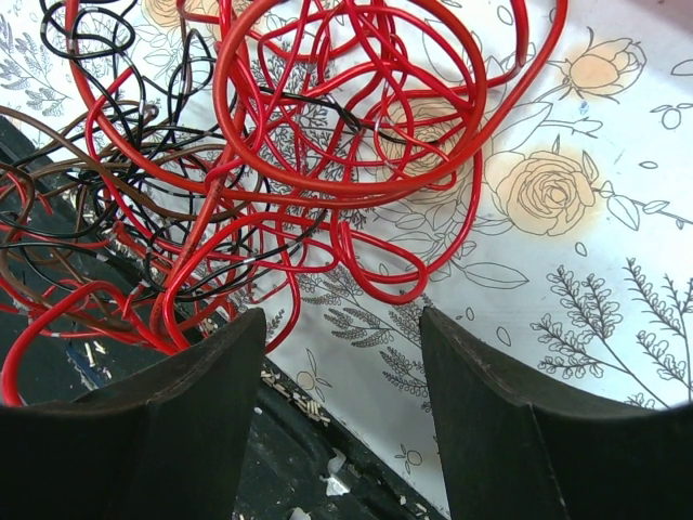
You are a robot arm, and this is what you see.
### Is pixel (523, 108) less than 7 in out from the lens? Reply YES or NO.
YES

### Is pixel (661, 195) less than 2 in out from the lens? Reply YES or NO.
NO

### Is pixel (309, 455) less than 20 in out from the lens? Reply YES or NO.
YES

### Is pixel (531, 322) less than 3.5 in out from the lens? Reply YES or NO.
NO

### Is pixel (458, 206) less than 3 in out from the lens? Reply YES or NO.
NO

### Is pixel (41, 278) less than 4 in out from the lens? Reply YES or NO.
NO

